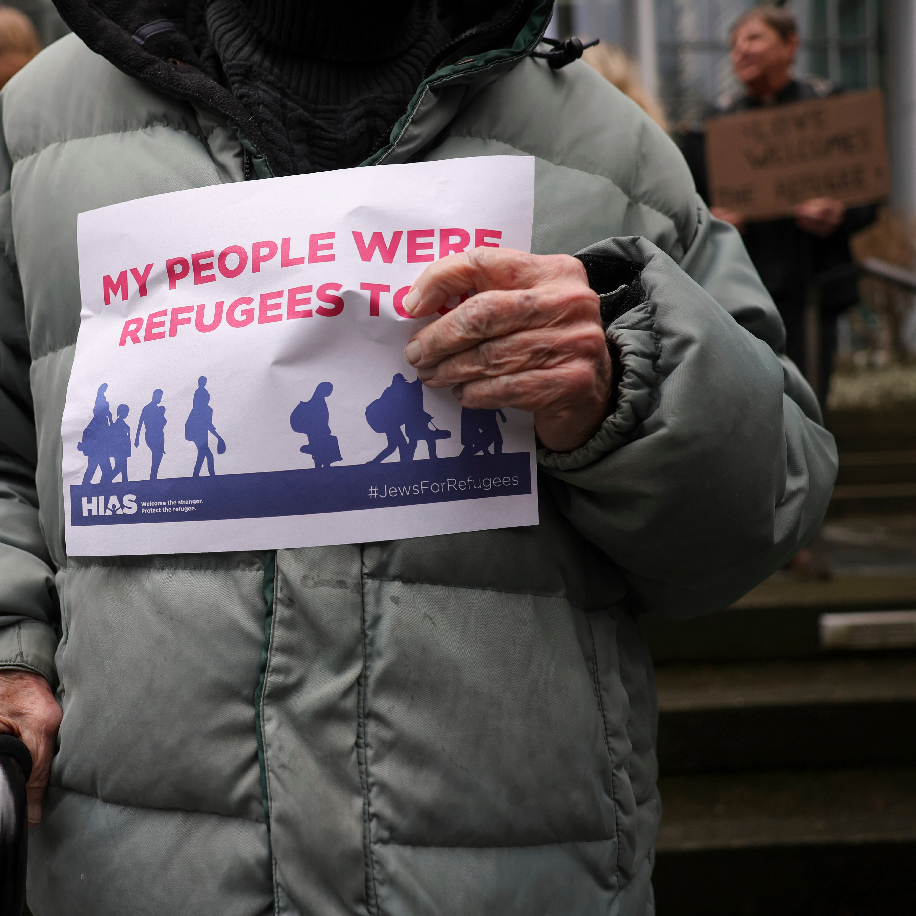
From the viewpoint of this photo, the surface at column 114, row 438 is 970 millimeters away.
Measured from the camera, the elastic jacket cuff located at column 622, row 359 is 917 millimeters away.
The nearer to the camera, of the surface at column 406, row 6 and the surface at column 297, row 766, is the surface at column 297, row 766.
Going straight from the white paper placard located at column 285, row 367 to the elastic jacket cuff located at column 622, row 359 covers 201 millimeters.
